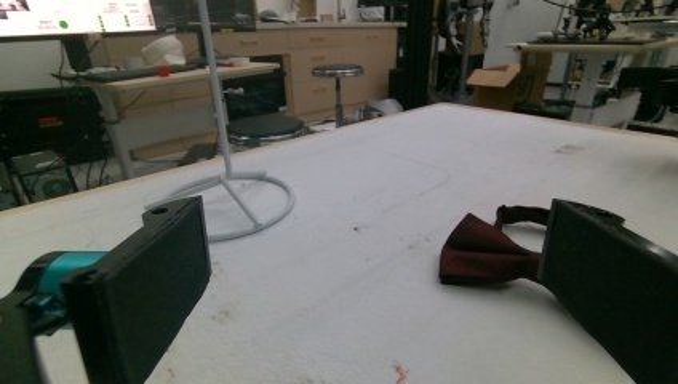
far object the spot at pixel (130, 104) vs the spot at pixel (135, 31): the spot at pixel (130, 104)
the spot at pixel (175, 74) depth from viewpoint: 4.7 ft
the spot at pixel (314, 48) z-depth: 9.6 ft
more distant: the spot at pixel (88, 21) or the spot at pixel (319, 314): the spot at pixel (88, 21)
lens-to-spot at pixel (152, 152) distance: 7.8 ft
